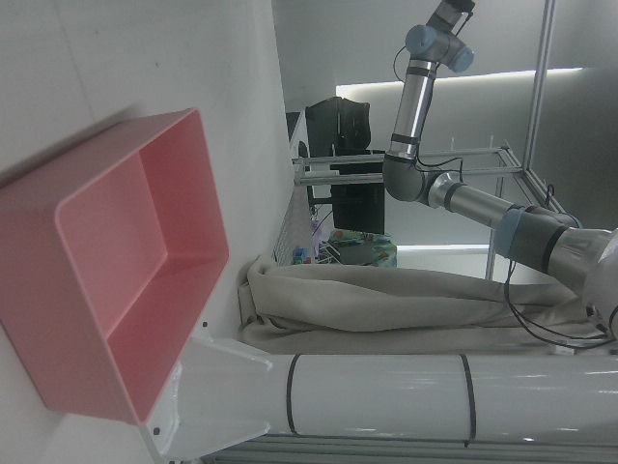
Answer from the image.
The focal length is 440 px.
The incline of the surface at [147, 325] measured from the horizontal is 90°.
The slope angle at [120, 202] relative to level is 1°.
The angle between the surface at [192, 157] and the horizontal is 89°.
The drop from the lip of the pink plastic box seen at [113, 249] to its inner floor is 10 centimetres.
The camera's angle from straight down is 81°.
